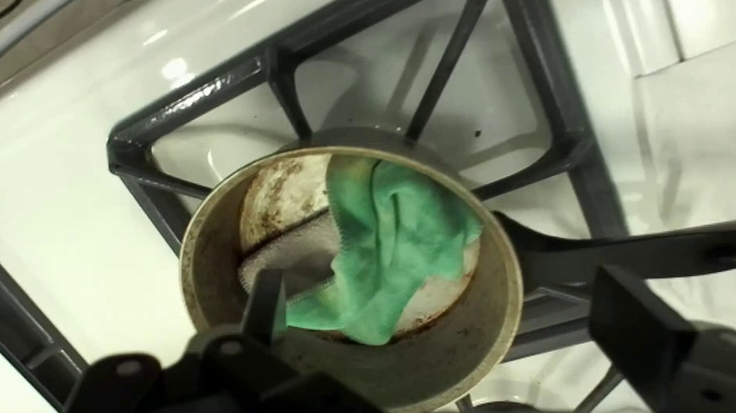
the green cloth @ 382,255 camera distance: 291 millimeters
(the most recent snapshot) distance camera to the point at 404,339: 349 millimeters
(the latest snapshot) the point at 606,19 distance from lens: 283 millimeters
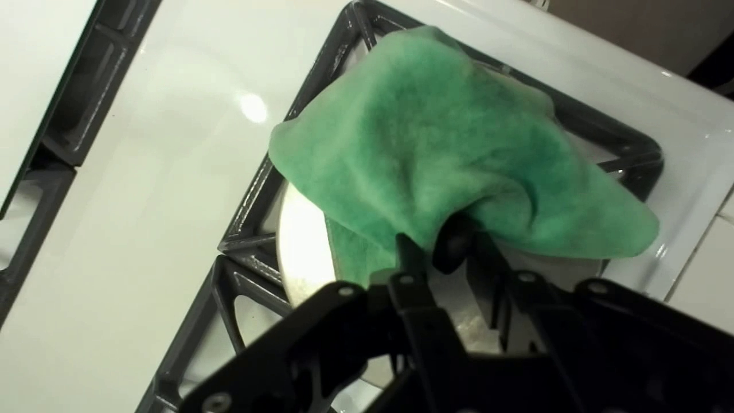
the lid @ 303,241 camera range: 204 millimeters
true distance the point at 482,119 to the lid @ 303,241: 100 millimeters
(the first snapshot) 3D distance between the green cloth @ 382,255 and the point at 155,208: 159 millimeters
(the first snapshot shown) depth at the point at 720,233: 253 millimeters
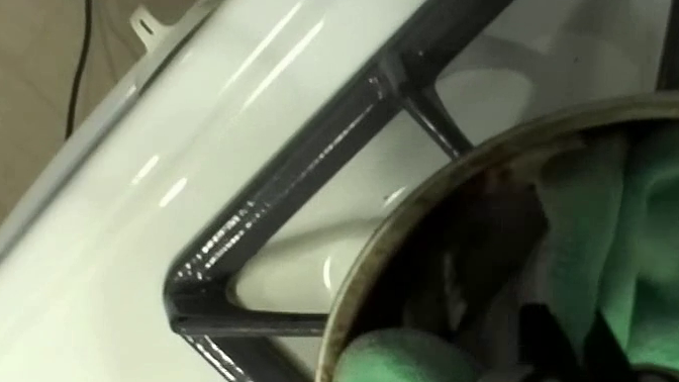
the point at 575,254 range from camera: 155 millimeters
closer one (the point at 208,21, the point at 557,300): the point at 557,300
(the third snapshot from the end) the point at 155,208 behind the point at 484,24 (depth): 50 millimeters
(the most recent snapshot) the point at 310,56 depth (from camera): 255 millimeters
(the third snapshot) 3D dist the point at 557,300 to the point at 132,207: 183 millimeters
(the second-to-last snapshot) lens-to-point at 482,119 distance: 162 millimeters
